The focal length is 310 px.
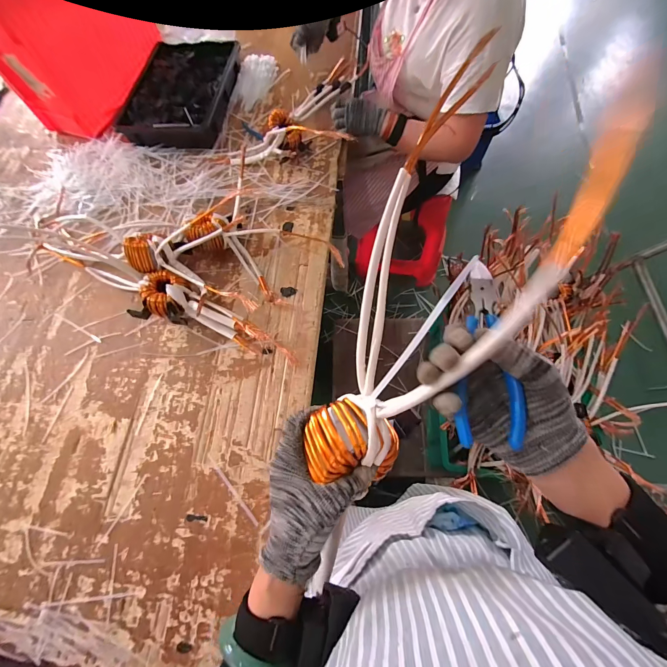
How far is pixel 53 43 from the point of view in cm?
67.8

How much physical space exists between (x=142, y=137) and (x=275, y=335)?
65.3 cm

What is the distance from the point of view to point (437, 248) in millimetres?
1268

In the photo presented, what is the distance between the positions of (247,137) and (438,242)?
787mm

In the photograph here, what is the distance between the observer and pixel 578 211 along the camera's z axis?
3.316ft

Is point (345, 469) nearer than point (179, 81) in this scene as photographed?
Yes

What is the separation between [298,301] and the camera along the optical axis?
616mm

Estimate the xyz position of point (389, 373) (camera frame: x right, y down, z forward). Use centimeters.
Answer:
(4.5, 3.2, 25.0)

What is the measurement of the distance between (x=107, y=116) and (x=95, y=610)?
108.1cm

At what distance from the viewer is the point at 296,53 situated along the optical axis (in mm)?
878

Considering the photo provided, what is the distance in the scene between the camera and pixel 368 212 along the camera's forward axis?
977 mm

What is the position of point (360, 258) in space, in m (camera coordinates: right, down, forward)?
(0.120, -0.331, 1.381)

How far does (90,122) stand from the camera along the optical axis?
31.46 inches

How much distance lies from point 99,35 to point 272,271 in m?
0.743

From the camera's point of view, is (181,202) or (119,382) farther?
(181,202)

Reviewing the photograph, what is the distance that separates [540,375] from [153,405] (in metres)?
0.593

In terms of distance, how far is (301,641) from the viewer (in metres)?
0.241

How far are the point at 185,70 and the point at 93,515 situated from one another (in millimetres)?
1088

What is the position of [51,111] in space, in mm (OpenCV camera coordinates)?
(-724, -569, 798)

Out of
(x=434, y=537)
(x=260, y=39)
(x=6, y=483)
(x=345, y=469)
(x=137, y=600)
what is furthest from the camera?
(x=260, y=39)

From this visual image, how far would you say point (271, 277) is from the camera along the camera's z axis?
64.0 cm

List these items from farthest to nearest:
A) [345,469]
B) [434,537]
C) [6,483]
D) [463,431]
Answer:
1. [6,483]
2. [434,537]
3. [345,469]
4. [463,431]
